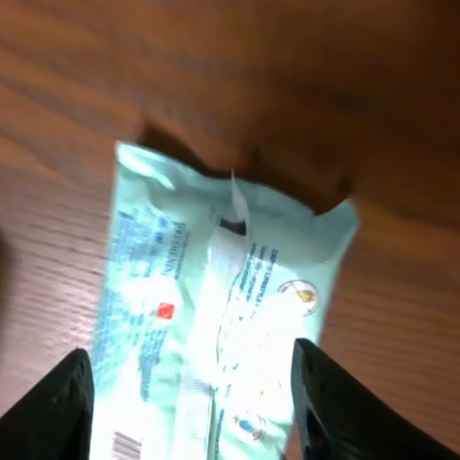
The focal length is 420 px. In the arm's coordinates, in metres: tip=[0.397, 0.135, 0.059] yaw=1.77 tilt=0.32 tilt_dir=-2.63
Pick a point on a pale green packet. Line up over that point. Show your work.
Pale green packet: at (226, 254)
Going straight down, the gripper lands at: (195, 316)
Offset right in the image ≈ 0.010 m
Offset up in the image ≈ 0.021 m
Image right, in the arm's axes = (cos(yaw), sin(yaw)) = (cos(1.77), sin(1.77)) = (-0.198, 0.980)
Image up, in the arm's axes = (-sin(yaw), cos(yaw)) = (-0.980, -0.198)
Move = offset right × image right + offset up × image up = 0.010 × (-0.198, 0.980) + 0.021 × (-0.980, -0.198) = (-0.023, 0.006) m
Goal = tip + move = (0.397, 0.135) + (-0.023, 0.006) = (0.374, 0.141) m
Length of the move = √((-0.023)² + 0.006²) = 0.024 m
Already lined up (within 0.02 m)? 0.024 ≥ 0.02, so no
